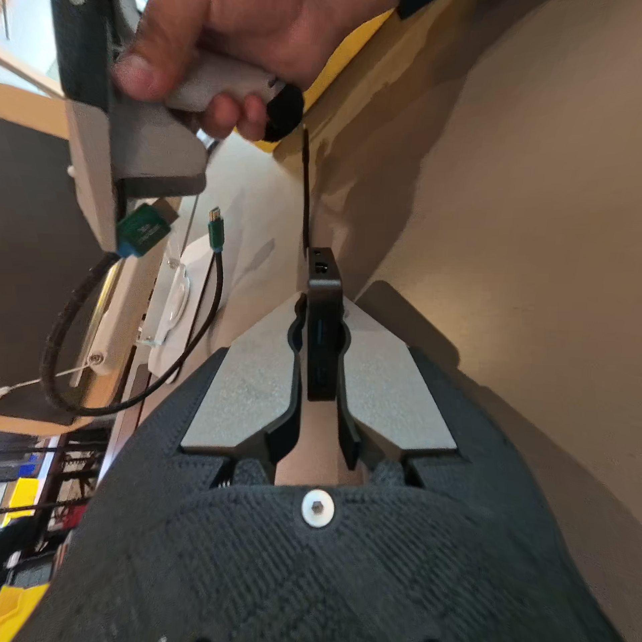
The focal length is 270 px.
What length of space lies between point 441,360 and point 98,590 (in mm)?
120

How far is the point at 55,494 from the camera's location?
5.515ft

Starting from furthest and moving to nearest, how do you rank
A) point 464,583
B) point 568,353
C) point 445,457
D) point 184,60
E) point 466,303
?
1. point 184,60
2. point 466,303
3. point 568,353
4. point 445,457
5. point 464,583

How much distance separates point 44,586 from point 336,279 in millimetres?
306

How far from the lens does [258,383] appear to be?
0.081 m

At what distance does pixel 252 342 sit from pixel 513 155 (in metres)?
0.141

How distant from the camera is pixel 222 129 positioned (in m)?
0.173

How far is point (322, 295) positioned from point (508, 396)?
3.07 inches

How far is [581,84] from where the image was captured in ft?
0.359

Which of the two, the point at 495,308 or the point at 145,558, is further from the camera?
the point at 495,308

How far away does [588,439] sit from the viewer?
0.269 ft

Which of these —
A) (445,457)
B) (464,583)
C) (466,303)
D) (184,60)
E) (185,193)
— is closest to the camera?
(464,583)

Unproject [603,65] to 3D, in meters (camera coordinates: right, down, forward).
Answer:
(0.111, -0.101, 0.106)

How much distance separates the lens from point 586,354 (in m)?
0.087

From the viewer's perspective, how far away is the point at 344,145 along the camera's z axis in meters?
0.221

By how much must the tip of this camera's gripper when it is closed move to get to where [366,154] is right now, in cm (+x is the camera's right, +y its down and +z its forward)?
(3.4, -10.7, 4.5)

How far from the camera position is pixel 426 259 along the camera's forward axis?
0.139 m

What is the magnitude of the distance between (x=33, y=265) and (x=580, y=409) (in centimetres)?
41.6

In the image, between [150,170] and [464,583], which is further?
[150,170]

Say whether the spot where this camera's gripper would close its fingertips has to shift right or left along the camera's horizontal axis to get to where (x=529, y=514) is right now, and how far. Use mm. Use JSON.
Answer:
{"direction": "right", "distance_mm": 41}

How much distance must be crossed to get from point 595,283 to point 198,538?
0.131 m

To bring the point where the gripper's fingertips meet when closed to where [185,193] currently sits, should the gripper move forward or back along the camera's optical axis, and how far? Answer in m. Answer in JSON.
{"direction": "forward", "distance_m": 0.027}

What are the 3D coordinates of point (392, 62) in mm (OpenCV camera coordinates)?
(55, -197, 205)

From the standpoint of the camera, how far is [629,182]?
91 millimetres

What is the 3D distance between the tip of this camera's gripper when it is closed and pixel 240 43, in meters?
0.153

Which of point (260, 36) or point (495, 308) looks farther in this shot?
point (260, 36)

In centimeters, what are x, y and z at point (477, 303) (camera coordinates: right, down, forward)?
(6.7, -0.8, 11.5)
